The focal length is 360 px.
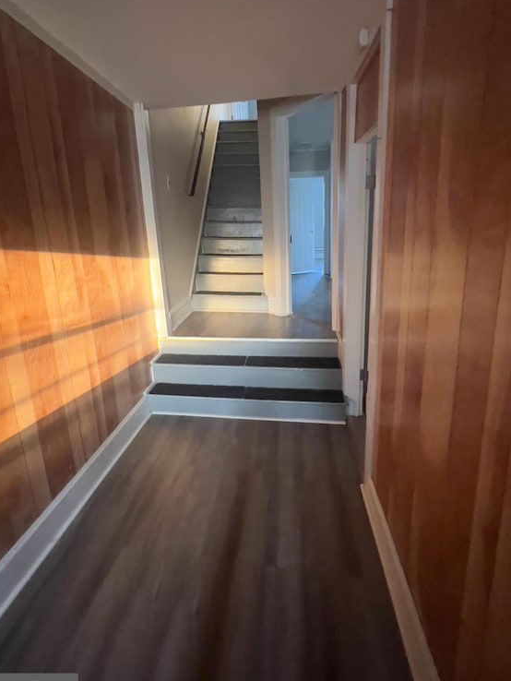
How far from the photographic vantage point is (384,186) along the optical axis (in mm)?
1524

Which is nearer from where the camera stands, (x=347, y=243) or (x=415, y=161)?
(x=415, y=161)

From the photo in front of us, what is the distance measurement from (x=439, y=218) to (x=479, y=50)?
0.37 metres

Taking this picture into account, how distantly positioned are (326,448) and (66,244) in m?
1.94

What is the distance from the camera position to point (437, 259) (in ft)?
3.28

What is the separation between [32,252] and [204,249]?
3.03 m

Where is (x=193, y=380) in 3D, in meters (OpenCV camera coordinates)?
(-0.50, 0.32, 2.93)

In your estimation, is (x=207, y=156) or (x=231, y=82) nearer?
(x=231, y=82)

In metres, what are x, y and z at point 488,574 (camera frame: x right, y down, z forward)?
(0.48, 0.48, 0.79)

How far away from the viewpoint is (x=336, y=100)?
8.87 ft

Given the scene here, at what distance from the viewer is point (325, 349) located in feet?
9.81

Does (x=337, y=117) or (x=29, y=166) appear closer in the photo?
(x=29, y=166)

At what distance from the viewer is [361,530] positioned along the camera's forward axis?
1774 millimetres

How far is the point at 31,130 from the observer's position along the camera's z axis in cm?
153

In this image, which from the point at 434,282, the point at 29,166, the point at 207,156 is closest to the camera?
the point at 434,282

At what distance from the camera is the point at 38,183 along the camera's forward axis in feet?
5.20

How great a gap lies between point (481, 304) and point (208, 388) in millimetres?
2302

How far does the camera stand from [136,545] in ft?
5.68

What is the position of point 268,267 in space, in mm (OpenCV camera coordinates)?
(137, -780, 3801)

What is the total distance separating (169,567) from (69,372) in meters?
1.03

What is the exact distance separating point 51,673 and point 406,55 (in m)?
2.37

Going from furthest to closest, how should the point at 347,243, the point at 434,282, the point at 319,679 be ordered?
the point at 347,243 → the point at 319,679 → the point at 434,282

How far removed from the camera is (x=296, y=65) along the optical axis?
2.08 meters
